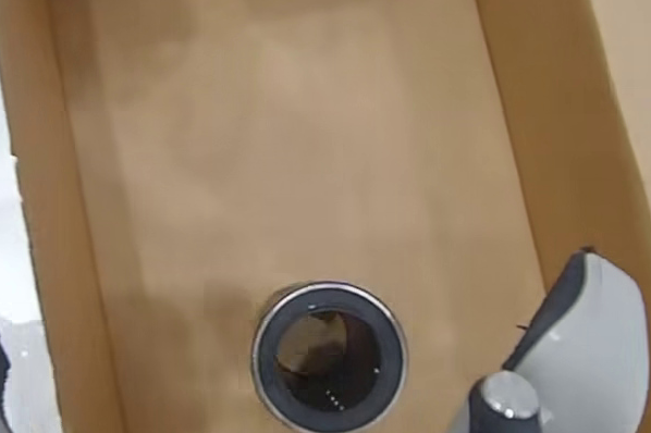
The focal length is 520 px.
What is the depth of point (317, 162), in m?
0.24
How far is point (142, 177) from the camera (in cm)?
24.3
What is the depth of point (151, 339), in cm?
23.8
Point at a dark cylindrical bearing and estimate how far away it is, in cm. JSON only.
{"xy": [329, 361], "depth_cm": 23.3}
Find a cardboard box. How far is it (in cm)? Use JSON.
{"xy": [426, 41], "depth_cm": 24.1}
